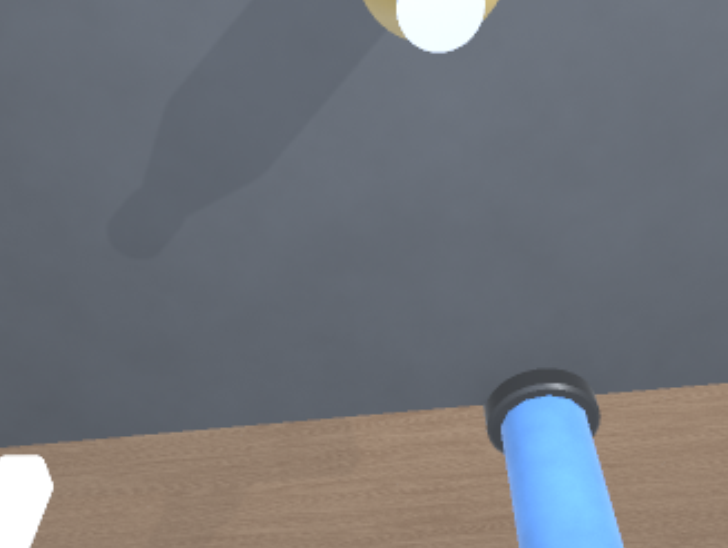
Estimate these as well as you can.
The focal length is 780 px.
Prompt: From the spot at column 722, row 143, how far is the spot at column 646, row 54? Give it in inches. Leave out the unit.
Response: 3.2

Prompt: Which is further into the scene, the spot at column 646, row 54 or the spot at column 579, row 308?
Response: spot at column 579, row 308

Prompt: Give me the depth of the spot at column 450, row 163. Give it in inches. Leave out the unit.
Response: 19.8

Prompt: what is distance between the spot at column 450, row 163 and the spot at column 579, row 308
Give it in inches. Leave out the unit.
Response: 6.0

